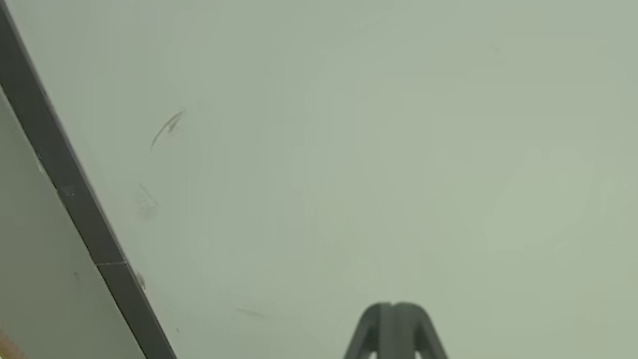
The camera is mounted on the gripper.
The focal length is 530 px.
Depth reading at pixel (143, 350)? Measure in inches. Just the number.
30.2
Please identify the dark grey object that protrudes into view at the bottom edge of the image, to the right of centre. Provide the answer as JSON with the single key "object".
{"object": "gripper"}
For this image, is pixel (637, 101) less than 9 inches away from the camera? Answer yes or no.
no
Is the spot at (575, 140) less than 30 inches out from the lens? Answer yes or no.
yes
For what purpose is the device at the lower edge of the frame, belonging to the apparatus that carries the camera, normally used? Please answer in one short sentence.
It is normally used to grasp and hold objects.
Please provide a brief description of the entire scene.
The image shows a largely bare, pale grey-green surface bearing a few dark scuffs and faint smudges. A dark strip runs diagonally along the left side, with another pale area beyond it. Part of a dark grey gripper is visible at the bottom edge.
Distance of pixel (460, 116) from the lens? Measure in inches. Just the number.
20.6
